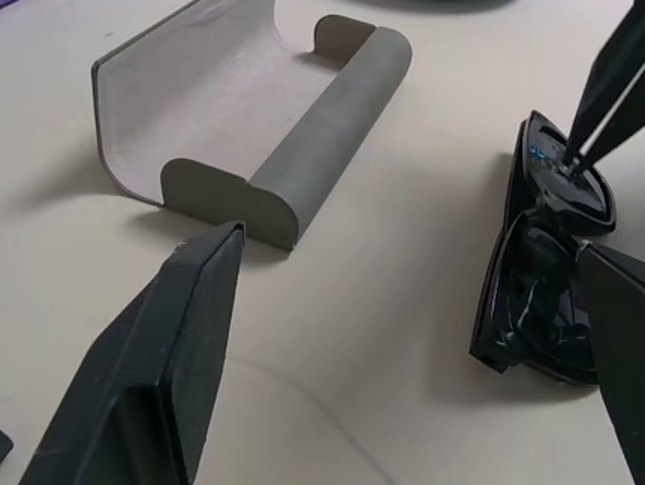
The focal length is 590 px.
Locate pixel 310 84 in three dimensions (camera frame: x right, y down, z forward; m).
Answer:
(-0.006, -0.085, 0.316)

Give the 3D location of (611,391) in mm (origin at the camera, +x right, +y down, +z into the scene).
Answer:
(53, 28, 105)

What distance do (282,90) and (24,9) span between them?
0.165 metres

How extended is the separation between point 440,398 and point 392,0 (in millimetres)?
314

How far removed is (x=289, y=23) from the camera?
36.9 centimetres

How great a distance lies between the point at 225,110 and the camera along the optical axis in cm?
29.1

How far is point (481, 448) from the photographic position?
179mm

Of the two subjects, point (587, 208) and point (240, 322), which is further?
point (587, 208)

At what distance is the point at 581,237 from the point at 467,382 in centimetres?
8.6

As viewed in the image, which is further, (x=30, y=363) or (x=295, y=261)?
(x=295, y=261)

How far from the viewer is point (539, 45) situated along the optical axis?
1.264 feet

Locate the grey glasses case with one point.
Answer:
(240, 86)

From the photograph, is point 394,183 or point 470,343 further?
point 394,183

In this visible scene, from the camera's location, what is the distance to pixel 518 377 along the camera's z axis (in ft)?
0.652

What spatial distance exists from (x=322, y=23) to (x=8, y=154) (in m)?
0.173

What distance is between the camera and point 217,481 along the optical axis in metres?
0.167

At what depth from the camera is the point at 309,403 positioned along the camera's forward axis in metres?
0.186

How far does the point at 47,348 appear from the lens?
0.192 meters
